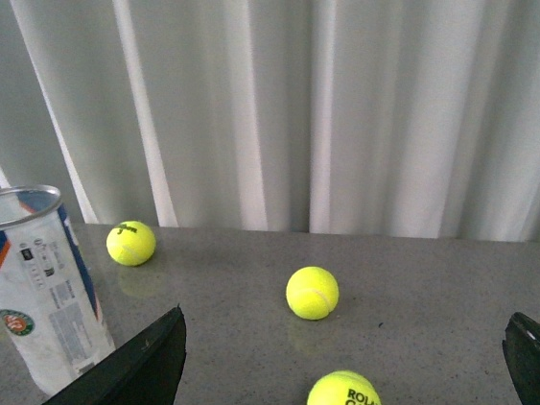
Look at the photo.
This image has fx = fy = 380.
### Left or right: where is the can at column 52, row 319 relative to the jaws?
Left.

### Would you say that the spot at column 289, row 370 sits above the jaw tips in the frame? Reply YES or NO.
NO.

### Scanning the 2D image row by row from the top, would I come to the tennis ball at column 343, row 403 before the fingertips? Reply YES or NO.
NO.

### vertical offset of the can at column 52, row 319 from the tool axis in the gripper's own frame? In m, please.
In the end effector's frame, the vertical correction needed to align with the can at column 52, row 319 is 0.159 metres down.

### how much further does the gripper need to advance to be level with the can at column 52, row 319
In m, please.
Looks like 0.173 metres.

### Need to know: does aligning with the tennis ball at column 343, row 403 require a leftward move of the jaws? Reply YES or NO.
NO

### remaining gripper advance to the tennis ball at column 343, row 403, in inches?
5.2 inches or so.

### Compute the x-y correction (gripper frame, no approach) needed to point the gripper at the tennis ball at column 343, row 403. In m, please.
The gripper should go 0.023 metres to the right and 0.216 metres down.

